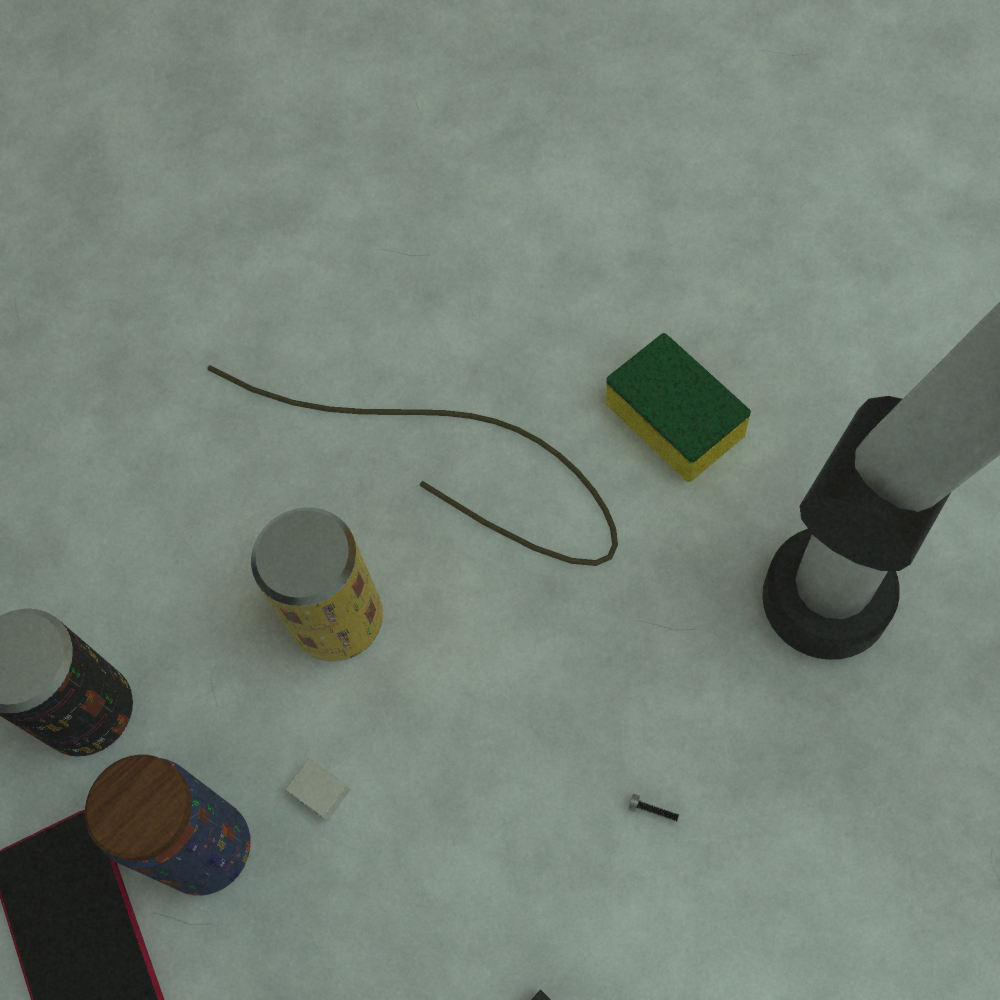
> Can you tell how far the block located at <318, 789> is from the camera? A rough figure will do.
Around 83 cm.
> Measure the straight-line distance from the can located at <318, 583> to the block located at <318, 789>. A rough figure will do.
Around 15 cm.
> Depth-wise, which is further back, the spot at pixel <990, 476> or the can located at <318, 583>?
The spot at pixel <990, 476>.
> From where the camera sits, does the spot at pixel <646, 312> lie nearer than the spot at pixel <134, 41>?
Yes.
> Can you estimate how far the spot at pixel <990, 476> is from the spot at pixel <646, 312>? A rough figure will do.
Around 28 cm.
